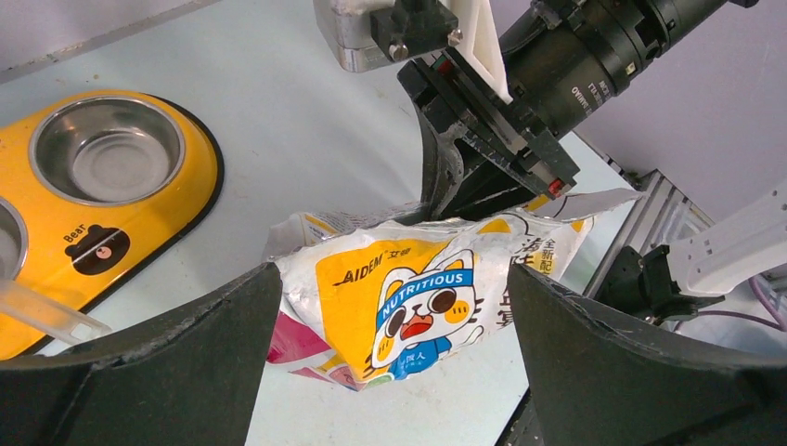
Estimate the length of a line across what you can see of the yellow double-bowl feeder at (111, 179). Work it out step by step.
Physical size ≈ 22.5 cm
Endpoints: (111, 91), (111, 290)
Apparent size = 290 - 91 = 199 px
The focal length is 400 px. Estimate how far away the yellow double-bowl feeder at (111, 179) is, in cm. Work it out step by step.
Distance from the camera = focal length × physical size / apparent size = 400 × 22.5 / 199 = 45.2 cm
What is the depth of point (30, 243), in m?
0.364
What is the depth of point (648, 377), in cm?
6.6
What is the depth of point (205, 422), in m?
0.092
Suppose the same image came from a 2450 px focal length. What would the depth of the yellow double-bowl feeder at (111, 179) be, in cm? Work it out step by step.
Distance from the camera = focal length × physical size / apparent size = 2450 × 22.5 / 199 = 277.0 cm
